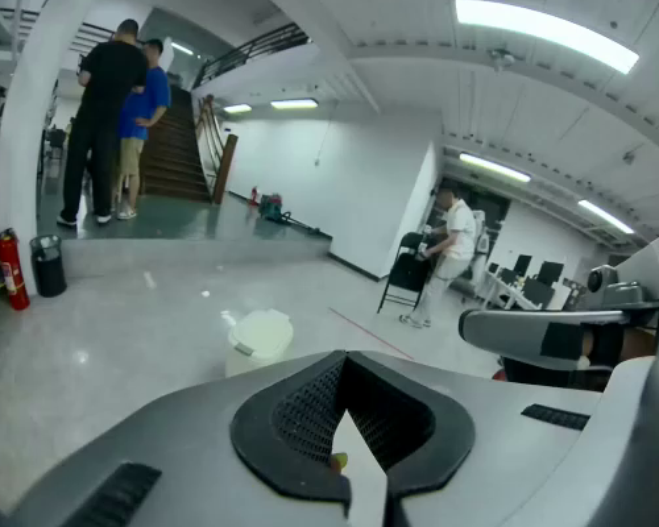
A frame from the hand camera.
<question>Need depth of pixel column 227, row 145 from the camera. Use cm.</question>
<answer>296.5cm</answer>
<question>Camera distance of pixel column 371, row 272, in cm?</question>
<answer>313.1cm</answer>
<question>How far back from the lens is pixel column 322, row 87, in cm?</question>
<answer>275.4cm</answer>
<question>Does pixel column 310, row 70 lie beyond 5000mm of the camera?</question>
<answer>no</answer>
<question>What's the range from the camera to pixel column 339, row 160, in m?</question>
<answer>3.269m</answer>
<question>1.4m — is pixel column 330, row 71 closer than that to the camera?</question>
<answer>no</answer>
